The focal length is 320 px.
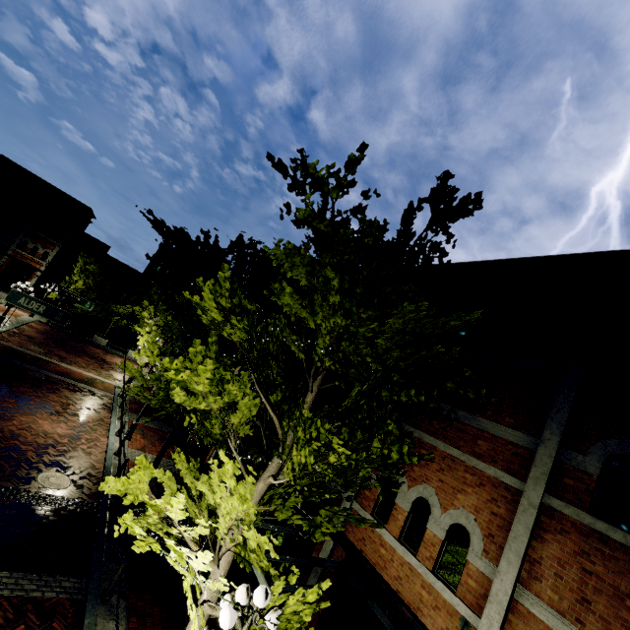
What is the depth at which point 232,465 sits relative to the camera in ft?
16.2

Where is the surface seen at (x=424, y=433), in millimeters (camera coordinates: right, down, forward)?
(2853, 3083, 8188)

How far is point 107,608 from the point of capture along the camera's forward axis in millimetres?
7160

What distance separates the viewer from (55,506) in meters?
9.45

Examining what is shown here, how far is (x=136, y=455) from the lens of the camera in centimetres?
1452

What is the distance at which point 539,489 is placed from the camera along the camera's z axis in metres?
5.84

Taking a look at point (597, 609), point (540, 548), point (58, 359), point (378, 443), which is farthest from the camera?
point (58, 359)

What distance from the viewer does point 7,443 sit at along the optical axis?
11109 millimetres

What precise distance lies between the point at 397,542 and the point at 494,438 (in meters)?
3.33

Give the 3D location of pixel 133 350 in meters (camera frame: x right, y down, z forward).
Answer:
(-19.98, 3.95, 34.66)

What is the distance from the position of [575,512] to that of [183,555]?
21.3ft

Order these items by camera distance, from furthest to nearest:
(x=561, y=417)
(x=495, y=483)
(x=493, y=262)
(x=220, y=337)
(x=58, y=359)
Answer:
1. (x=58, y=359)
2. (x=220, y=337)
3. (x=493, y=262)
4. (x=495, y=483)
5. (x=561, y=417)

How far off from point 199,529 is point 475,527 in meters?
5.39

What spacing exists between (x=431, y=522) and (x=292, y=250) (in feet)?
22.1

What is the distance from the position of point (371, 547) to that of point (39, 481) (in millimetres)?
10480

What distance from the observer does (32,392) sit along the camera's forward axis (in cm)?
1575

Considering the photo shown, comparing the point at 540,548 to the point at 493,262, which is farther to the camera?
the point at 493,262

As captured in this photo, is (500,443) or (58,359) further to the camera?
(58,359)

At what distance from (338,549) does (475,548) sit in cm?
382

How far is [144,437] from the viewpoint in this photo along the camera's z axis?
55.2ft

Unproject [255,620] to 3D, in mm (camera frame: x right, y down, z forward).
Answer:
(-829, 4256, 4387)

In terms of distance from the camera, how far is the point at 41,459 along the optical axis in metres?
11.2

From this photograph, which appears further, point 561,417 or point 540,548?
point 561,417
